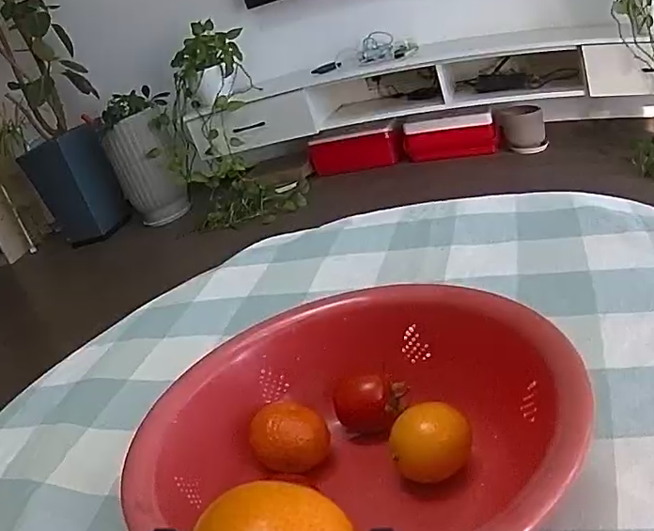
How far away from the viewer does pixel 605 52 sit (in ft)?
5.336

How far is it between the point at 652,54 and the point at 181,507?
75.40 inches

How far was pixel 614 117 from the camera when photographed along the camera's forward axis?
2085 millimetres

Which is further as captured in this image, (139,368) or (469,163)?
(469,163)

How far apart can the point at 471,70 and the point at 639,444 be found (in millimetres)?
2019

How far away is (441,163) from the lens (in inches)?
83.15

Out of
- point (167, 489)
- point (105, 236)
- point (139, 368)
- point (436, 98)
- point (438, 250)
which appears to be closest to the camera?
point (167, 489)

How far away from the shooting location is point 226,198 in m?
2.237

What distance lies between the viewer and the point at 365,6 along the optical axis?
210.4 cm

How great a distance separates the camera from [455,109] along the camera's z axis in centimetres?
206.0

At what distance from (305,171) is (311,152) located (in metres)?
0.082

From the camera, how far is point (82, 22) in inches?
92.36

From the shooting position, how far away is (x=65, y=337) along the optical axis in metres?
1.780

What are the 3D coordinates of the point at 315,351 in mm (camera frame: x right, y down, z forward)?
(-6, 46, 307)

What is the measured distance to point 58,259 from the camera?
2.594 m

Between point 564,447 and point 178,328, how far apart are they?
340 millimetres

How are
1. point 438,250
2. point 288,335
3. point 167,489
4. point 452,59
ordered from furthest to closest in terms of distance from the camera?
1. point 452,59
2. point 438,250
3. point 288,335
4. point 167,489

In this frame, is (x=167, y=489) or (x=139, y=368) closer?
(x=167, y=489)

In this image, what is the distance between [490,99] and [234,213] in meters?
1.019

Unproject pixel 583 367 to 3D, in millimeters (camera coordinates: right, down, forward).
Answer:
(100, 35, 205)

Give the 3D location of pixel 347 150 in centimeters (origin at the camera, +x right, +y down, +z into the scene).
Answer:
(8.3, -45.2, 223.6)

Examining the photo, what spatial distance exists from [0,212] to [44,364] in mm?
1591

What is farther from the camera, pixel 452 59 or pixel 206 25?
pixel 206 25
